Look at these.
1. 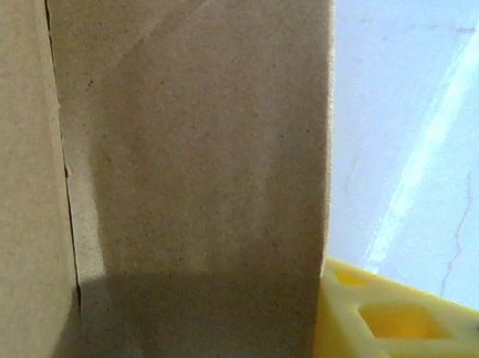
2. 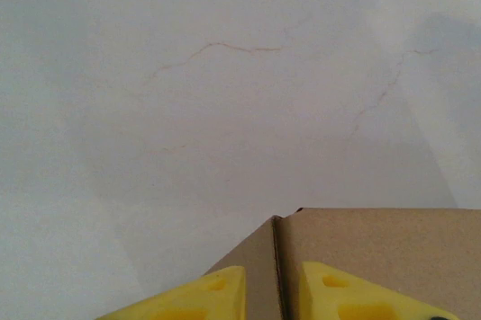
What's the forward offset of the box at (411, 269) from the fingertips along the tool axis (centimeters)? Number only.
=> 1.5
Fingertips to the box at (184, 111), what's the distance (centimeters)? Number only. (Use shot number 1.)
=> 4.0
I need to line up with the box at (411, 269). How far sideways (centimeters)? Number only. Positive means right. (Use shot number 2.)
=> 4.4
